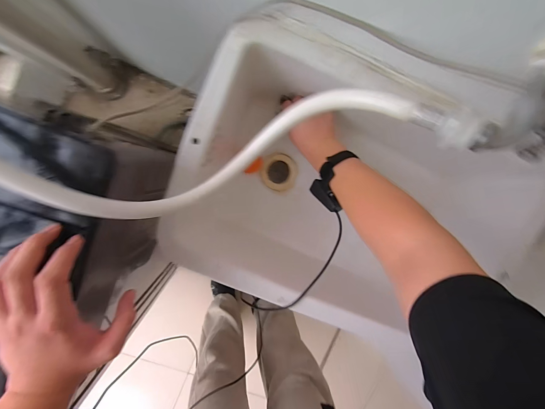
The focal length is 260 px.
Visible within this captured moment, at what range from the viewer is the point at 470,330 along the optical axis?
8.76 inches

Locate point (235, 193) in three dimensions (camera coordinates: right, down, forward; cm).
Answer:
(-8.3, -2.5, 58.1)

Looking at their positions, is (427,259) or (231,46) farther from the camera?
(231,46)

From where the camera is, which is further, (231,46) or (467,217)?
(467,217)

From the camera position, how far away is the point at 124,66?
110.3 centimetres

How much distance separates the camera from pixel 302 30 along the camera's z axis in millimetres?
373

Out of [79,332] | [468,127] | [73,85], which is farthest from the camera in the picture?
[73,85]

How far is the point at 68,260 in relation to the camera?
0.256 meters

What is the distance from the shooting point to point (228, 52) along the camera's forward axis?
383 mm

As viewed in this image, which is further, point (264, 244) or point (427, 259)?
point (264, 244)

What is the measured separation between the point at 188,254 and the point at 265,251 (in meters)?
0.215

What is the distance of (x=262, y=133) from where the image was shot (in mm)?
321

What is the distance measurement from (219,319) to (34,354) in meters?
0.879

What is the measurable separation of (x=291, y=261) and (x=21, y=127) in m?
0.499

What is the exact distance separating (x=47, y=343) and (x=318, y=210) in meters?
0.483

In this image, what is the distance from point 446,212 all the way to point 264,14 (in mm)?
486

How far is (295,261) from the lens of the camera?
603 mm

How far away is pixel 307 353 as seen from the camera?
2.920 feet

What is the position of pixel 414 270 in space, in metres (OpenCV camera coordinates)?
(0.149, 0.069, 0.274)

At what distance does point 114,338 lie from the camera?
28.2cm

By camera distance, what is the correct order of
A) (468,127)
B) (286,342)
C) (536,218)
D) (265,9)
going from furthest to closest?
(286,342) → (536,218) → (265,9) → (468,127)

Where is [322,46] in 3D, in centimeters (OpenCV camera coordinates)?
(7.2, -22.9, 37.8)

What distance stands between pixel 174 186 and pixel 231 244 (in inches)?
8.56
